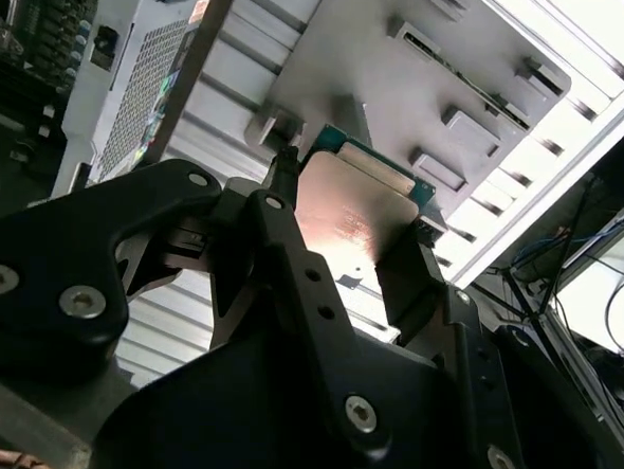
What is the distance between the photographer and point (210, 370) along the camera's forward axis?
0.218 ft

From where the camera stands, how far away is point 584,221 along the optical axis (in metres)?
1.354

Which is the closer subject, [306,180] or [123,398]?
[123,398]

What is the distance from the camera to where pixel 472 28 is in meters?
0.337

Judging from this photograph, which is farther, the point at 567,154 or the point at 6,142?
the point at 567,154

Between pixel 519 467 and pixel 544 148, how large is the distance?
39.9 centimetres

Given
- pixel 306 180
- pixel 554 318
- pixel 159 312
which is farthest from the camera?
pixel 554 318

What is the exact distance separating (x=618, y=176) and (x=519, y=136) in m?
0.996

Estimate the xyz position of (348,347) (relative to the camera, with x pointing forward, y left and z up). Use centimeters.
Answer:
(7.3, -0.6, -2.0)

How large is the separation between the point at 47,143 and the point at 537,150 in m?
0.450

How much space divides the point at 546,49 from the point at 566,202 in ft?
3.961

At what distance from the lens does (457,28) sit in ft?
1.107

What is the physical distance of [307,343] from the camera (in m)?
0.070

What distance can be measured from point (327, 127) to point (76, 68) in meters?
0.309

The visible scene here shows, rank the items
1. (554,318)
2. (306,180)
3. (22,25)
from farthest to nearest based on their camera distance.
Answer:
(554,318) → (22,25) → (306,180)

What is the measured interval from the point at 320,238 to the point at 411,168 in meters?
0.277

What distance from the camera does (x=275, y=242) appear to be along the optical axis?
0.301 ft

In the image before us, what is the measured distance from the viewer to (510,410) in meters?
0.079

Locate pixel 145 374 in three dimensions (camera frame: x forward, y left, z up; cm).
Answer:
(58.7, 23.4, -19.6)

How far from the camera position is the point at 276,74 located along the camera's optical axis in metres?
0.368

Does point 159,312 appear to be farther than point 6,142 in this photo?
Yes

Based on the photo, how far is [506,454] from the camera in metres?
0.068

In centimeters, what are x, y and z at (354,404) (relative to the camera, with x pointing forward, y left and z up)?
(6.3, -0.7, -2.6)
